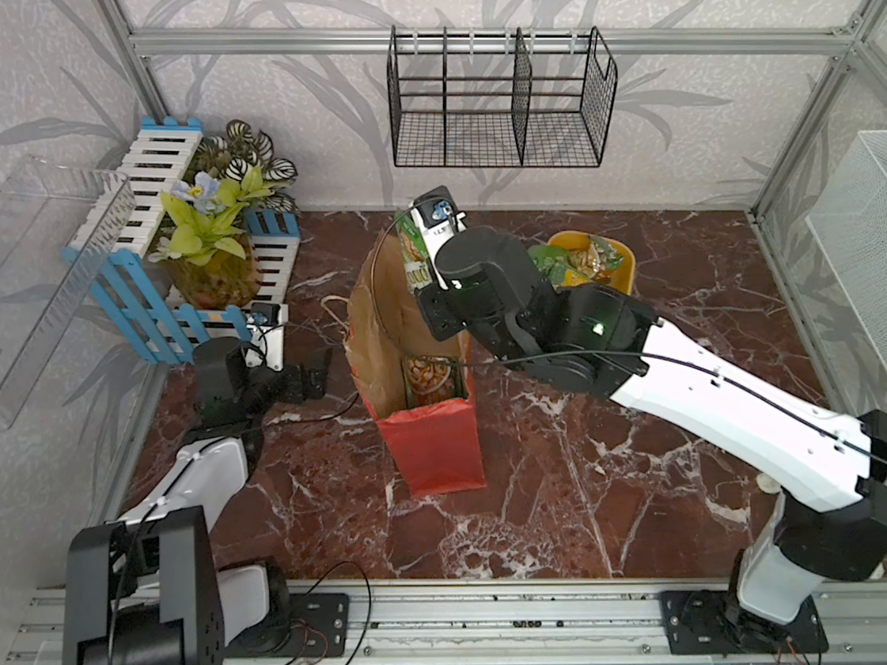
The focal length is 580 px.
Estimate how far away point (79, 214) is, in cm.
85.7
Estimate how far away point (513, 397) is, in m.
0.965
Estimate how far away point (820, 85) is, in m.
1.034
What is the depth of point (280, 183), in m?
0.926
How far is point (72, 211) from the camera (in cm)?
84.8
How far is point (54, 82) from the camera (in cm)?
82.1
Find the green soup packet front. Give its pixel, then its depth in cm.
(430, 379), 95.9 cm
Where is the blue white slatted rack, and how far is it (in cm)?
(111, 257), 79.3 cm
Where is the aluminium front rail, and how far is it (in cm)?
(362, 625), 75.8 cm
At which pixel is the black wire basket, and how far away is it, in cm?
(456, 99), 108.3 cm
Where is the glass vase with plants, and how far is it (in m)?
(234, 168), 0.899 m
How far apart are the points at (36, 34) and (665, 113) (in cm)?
101.4
